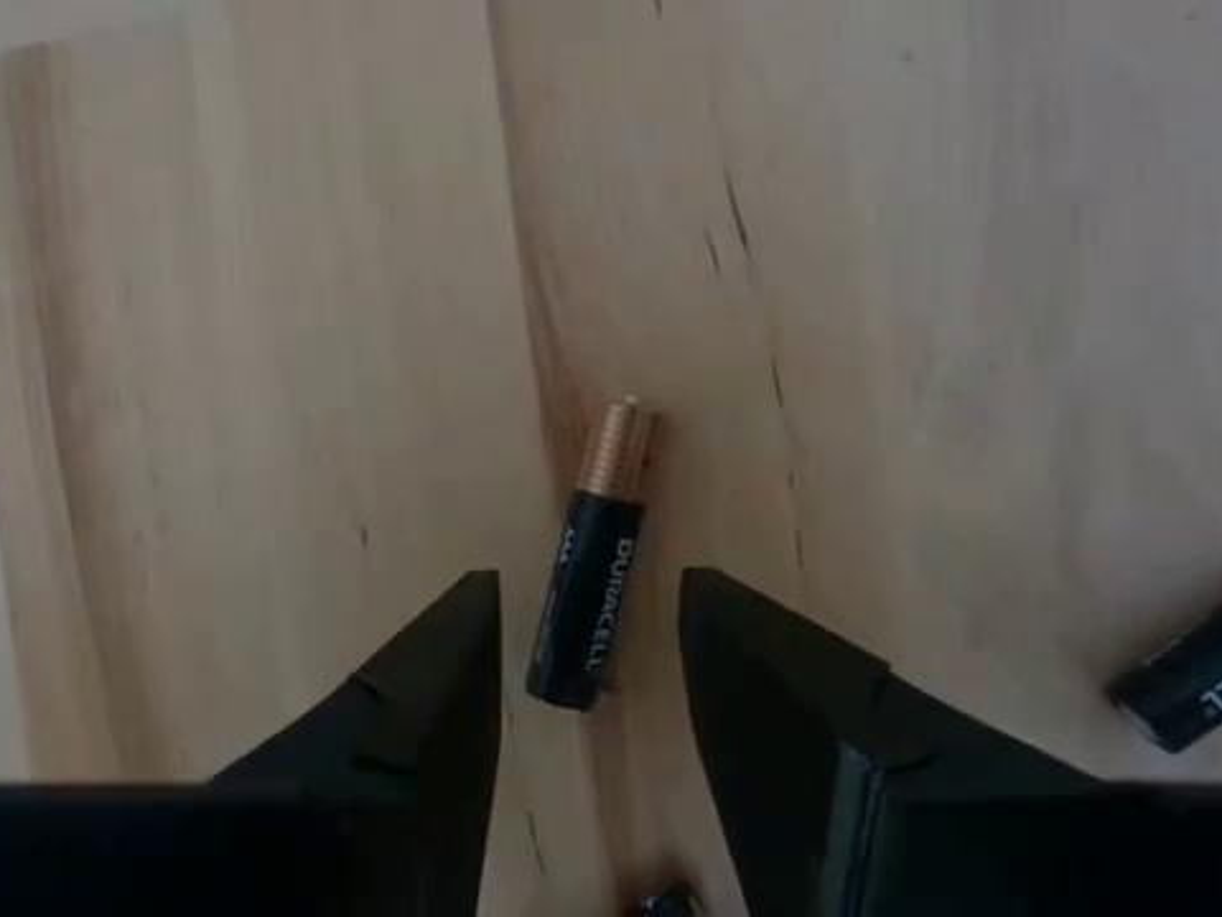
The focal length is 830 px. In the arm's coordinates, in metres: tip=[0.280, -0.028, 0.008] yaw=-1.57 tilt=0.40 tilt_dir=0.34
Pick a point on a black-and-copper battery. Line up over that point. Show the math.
Black-and-copper battery: at (604, 513)
Where the gripper would land: (583, 602)
Error right in the picture ≈ 0.004 m
Error up in the picture ≈ 0.012 m
Picture right, in the arm's axes = (cos(yaw), sin(yaw)) = (cos(-1.57), sin(-1.57)) = (0.001, -1.000)
Picture up, in the arm's axes = (-sin(yaw), cos(yaw)) = (1.000, 0.001)
Move = error right × picture right + error up × picture up = 0.004 × (0.001, -1.000) + 0.012 × (1.000, 0.001) = (0.012, -0.004) m
Goal = tip + move = (0.280, -0.028) + (0.012, -0.004) = (0.292, -0.032) m
Length of the move = √(0.012² + (-0.004)²) = 0.013 m
Lined up before moving (within 0.02 m)? 0.013 < 0.02, so yes
